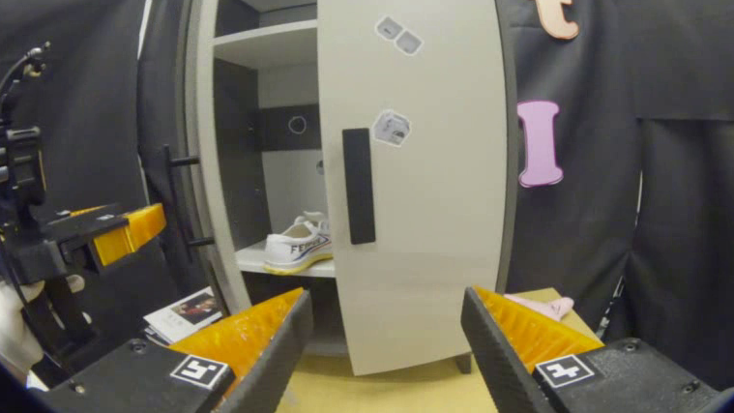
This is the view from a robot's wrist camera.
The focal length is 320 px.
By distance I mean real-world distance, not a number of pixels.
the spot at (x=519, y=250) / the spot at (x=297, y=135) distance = 0.836 m.
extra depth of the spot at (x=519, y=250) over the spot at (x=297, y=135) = 0.258 m.
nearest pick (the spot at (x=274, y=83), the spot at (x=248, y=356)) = The spot at (x=248, y=356).
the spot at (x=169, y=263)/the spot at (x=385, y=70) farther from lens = The spot at (x=169, y=263).
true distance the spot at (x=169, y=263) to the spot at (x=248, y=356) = 1.248 m.
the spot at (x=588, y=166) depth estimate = 0.868 m.
